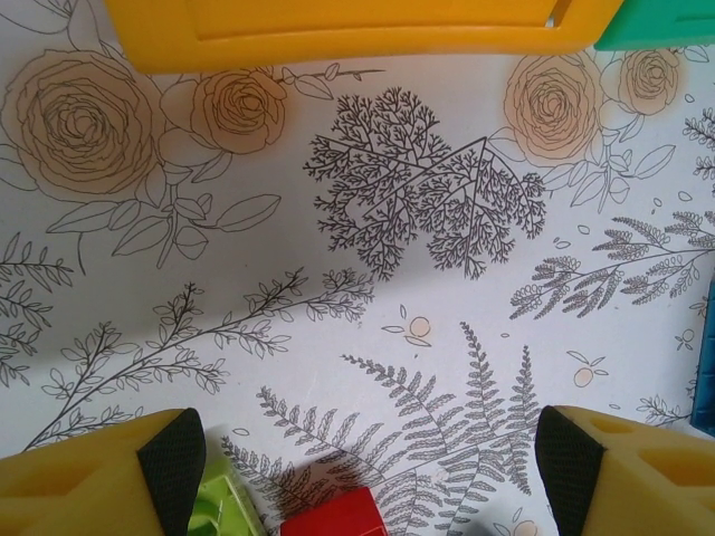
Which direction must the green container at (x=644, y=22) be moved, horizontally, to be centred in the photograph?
left

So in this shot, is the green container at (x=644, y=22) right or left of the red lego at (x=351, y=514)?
right

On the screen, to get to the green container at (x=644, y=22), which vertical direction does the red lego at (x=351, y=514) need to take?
up

